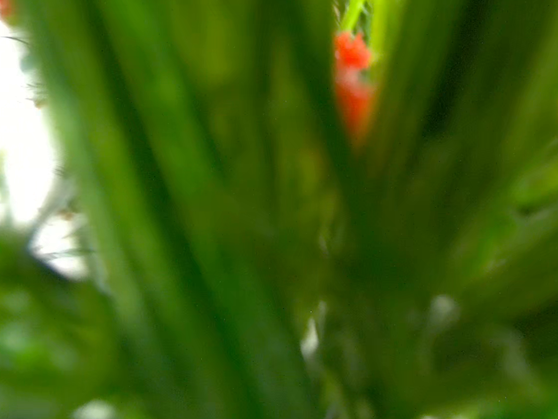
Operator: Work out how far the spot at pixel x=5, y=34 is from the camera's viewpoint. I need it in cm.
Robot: I'd say 32.9 centimeters.
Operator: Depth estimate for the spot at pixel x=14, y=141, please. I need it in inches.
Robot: That's 10.0 inches.
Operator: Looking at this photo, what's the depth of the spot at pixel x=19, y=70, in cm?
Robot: That's 30.0 centimeters.
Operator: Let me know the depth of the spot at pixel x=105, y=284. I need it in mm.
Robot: I'd estimate 56 millimeters.
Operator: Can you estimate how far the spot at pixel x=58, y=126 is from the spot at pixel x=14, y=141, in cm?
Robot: Looks like 24.5 centimeters.
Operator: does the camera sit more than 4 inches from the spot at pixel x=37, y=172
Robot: yes
